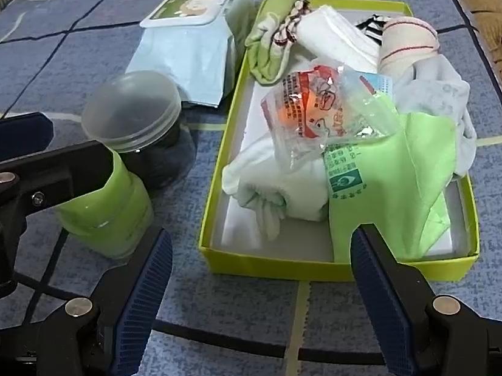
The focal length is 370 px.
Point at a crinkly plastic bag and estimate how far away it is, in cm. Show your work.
Pixel: (319, 108)
Opposite edges: (313, 65), (341, 143)
Size in the image = sqrt((341 - 313)**2 + (143 - 65)**2) = 83 px
Actual size ~ 5.0 cm
Distance from the camera = focal length * actual size / size in the image = 370 * 5.0 / 83 = 22.3 cm
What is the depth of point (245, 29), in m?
0.329
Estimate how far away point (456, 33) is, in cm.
34.4
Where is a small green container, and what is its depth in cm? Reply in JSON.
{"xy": [109, 217], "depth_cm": 19.6}
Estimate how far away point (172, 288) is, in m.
0.205
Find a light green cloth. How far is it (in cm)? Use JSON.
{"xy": [389, 182], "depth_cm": 20.2}
